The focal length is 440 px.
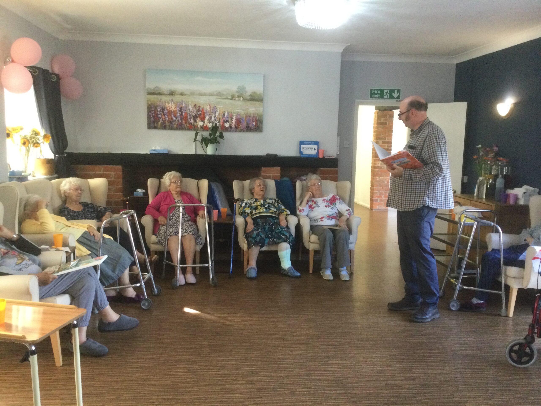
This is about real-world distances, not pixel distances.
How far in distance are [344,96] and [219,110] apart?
1.91 m

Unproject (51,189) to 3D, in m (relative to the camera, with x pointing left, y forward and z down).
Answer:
(1.99, 4.02, -0.12)

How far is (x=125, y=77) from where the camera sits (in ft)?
18.5

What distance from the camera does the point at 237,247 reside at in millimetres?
5312

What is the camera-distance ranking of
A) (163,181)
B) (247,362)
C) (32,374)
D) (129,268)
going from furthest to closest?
(163,181) → (129,268) → (247,362) → (32,374)

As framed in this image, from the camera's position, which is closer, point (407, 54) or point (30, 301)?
point (30, 301)

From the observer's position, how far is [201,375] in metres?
2.49

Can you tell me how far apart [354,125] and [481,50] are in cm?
191

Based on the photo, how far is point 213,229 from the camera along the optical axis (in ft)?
16.0

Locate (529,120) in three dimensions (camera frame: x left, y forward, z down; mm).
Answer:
(-2880, 4922, -921)

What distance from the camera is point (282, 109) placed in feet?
19.4

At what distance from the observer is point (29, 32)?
4656 mm

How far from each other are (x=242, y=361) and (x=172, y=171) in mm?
2644

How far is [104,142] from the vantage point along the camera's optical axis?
570 cm

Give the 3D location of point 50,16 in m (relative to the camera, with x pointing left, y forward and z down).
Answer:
(2.36, 4.76, -2.00)

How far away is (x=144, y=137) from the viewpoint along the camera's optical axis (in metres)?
5.76

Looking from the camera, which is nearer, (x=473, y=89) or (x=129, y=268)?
(x=129, y=268)

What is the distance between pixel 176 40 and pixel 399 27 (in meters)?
2.72

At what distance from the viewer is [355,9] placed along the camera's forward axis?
4.18m

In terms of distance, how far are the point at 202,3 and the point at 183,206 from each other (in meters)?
1.91

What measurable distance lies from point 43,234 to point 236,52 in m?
3.51

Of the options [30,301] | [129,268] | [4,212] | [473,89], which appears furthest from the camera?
[473,89]
